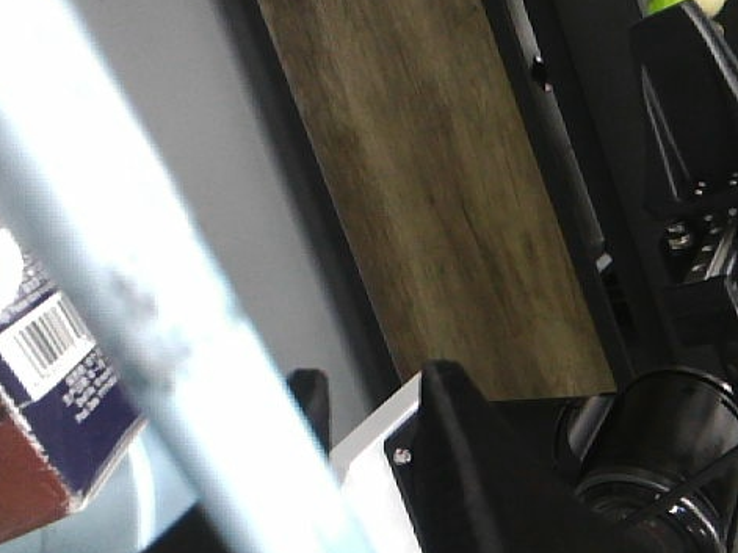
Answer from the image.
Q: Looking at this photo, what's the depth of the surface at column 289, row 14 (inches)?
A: Roughly 49 in.
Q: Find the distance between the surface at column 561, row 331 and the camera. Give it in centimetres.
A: About 114 cm from the camera.
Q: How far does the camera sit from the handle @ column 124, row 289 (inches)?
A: 2 in, roughly.
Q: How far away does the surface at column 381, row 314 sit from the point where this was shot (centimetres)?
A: The surface at column 381, row 314 sits about 133 cm away.
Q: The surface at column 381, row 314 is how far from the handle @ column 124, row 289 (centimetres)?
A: Best guess: 128 cm.
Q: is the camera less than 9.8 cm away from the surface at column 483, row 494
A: Yes
